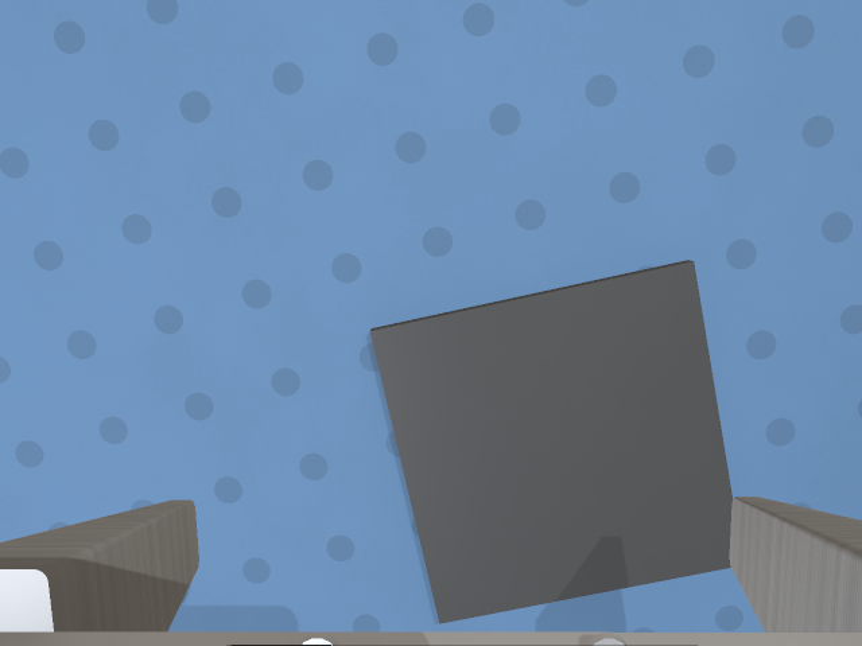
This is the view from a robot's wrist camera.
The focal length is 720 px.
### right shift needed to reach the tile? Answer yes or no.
yes

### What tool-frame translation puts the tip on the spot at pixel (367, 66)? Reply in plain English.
2.3 centimeters left, 9.7 centimeters up and 5.4 centimeters forward from the fingertips.

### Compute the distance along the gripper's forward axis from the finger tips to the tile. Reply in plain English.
Approximately 5.0 centimeters.

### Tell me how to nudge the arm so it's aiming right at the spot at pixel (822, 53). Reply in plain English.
Translate 8.8 centimeters right and 10.0 centimeters up.

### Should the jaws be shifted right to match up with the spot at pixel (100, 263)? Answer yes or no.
no

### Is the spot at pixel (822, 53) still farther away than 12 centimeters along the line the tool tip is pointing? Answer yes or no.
no

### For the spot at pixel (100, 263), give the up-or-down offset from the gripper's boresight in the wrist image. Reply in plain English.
Go 4.8 centimeters up.

